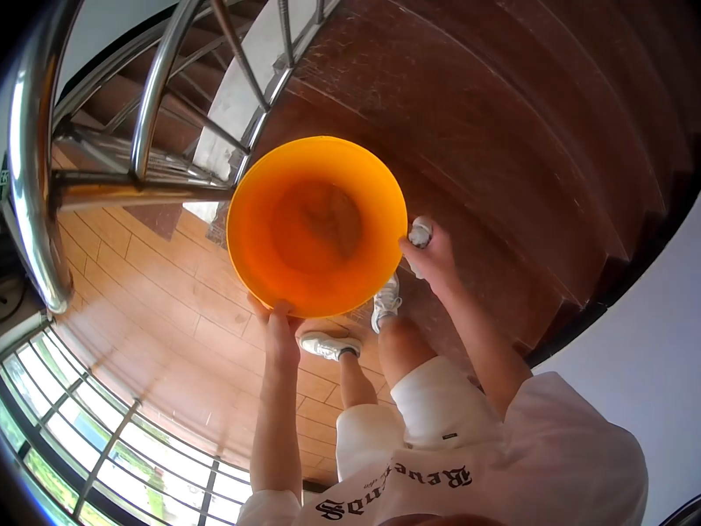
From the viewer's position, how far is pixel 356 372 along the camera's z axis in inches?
40.65

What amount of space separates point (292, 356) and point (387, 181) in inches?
13.02

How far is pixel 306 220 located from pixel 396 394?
53.4 cm

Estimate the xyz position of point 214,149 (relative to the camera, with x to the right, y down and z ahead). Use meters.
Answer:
(-0.489, -0.397, 0.806)

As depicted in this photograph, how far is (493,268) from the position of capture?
99.4 cm

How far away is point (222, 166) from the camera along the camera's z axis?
829 millimetres

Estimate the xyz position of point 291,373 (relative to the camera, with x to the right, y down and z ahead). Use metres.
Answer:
(-0.097, 0.176, 0.400)

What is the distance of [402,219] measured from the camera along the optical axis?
0.462m

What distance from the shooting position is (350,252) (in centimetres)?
82.3

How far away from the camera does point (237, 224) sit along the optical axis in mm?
442

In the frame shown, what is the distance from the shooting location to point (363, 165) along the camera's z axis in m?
0.444

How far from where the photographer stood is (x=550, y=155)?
2.304ft

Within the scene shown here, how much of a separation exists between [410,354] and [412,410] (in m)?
0.129

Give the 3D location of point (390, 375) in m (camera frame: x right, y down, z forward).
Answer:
(0.084, 0.247, 0.550)

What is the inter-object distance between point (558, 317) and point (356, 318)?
1.101m

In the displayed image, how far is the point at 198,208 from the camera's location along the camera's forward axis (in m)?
0.963

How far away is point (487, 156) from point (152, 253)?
1575 mm
